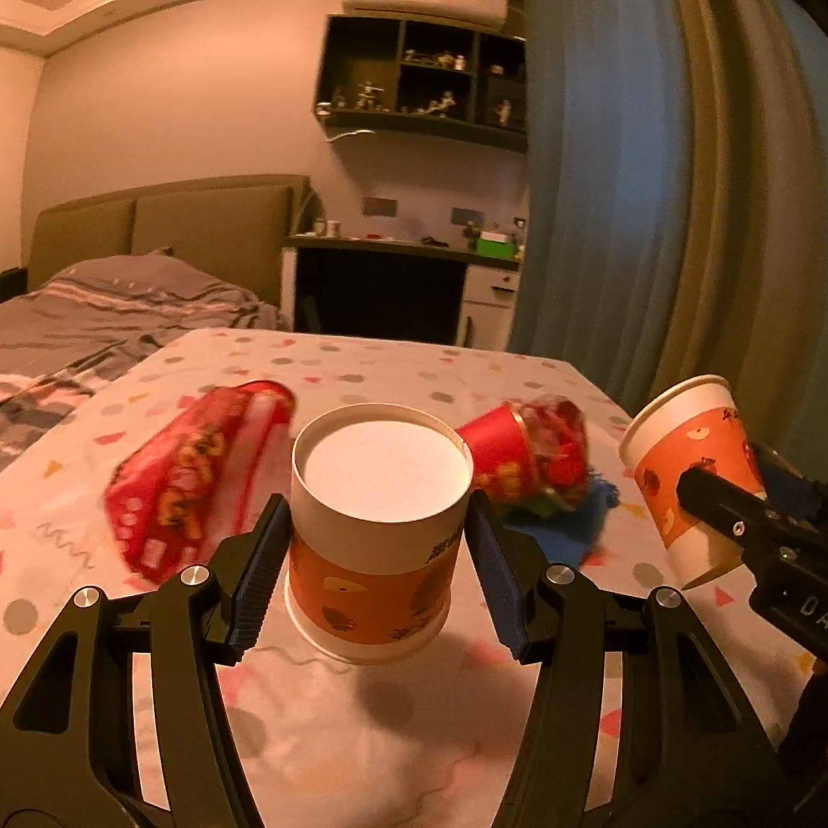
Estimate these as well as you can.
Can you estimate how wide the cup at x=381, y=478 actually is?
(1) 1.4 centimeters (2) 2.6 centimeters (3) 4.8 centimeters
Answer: (3)
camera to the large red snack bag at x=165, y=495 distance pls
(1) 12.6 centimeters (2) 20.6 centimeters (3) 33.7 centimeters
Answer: (2)
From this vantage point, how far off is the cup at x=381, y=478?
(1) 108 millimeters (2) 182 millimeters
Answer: (1)
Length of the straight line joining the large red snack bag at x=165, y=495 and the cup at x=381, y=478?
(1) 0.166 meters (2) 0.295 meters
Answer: (1)
